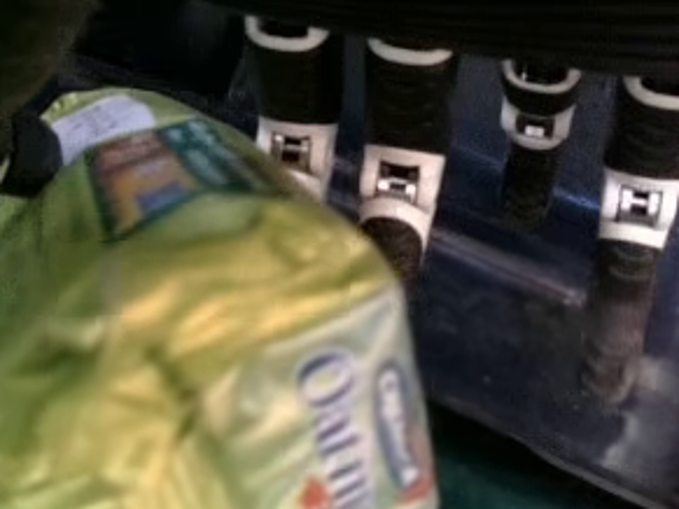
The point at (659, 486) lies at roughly 18.3 centimetres from the camera.
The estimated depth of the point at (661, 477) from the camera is 18.3 centimetres.
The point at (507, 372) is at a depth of 20.0 centimetres.
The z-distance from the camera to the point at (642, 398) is 18.6 centimetres.
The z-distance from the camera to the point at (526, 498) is 19.6 centimetres.
